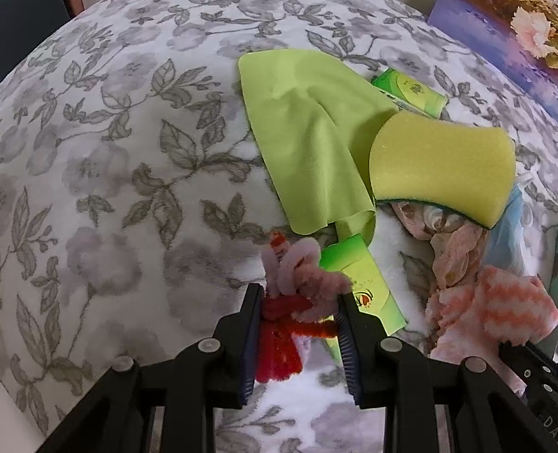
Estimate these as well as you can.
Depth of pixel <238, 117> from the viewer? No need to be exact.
22 centimeters.
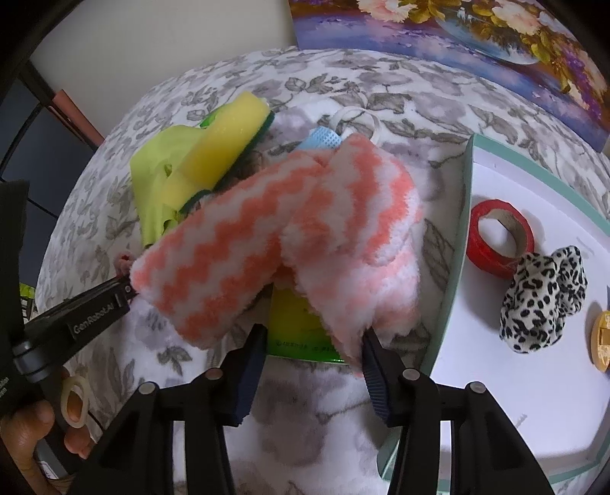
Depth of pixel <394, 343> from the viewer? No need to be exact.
13 centimeters.
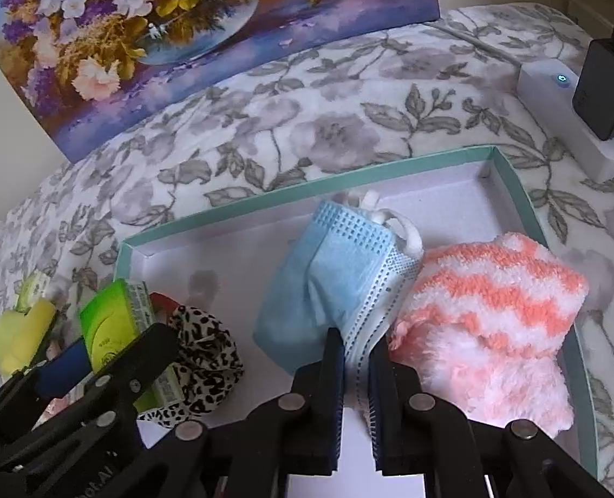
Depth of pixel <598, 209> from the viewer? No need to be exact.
16 centimeters.
